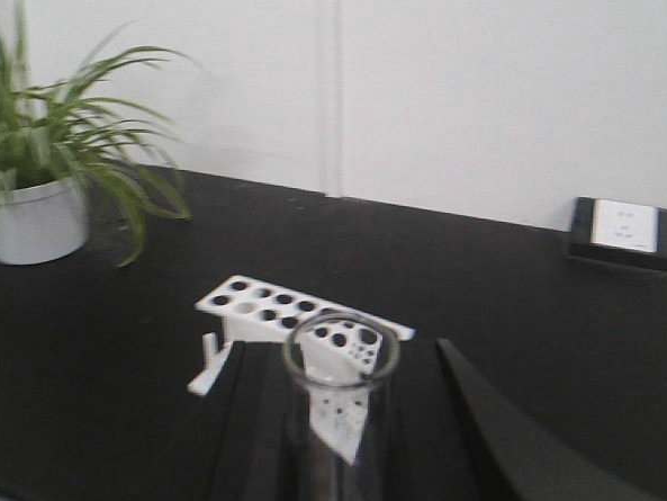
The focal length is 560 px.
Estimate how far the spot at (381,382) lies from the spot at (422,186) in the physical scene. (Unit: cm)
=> 95.6
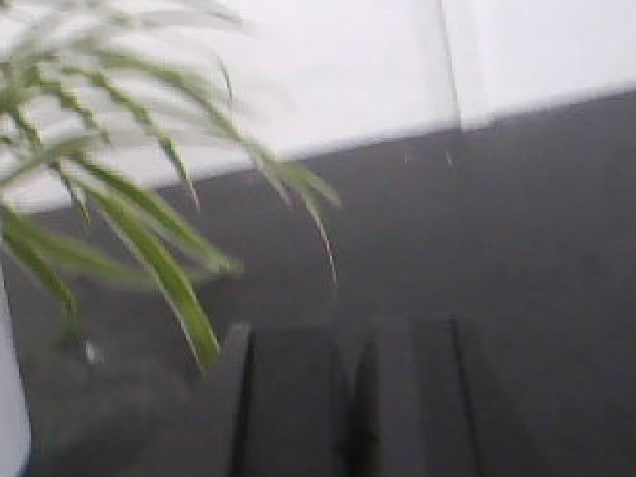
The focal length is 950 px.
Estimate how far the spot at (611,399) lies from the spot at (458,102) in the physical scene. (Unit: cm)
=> 41.7
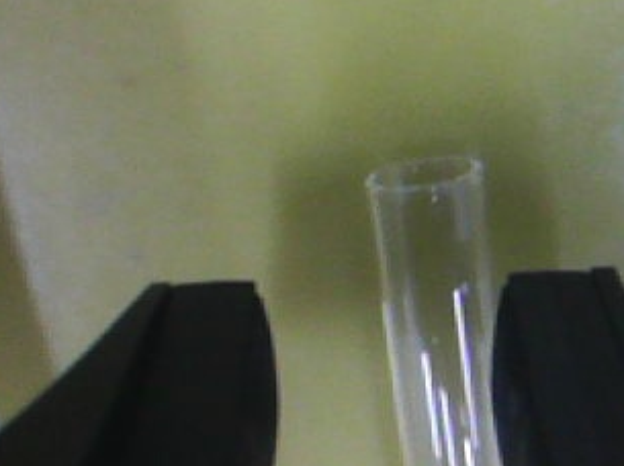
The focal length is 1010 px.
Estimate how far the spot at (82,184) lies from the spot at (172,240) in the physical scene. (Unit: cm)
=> 1.6
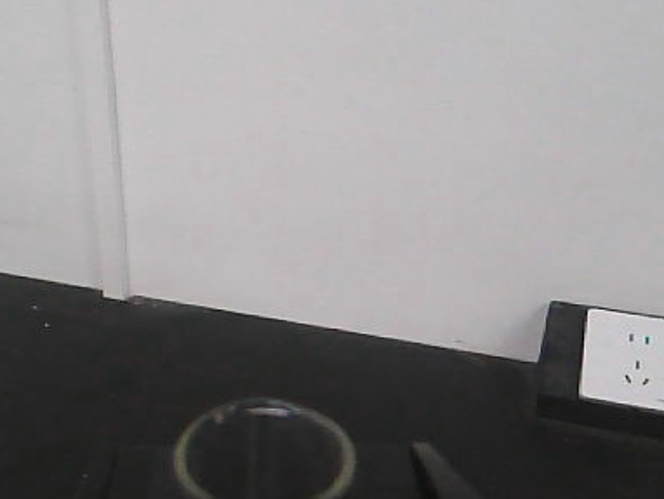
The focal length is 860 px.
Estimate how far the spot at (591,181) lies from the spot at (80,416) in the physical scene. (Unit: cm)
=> 47.2
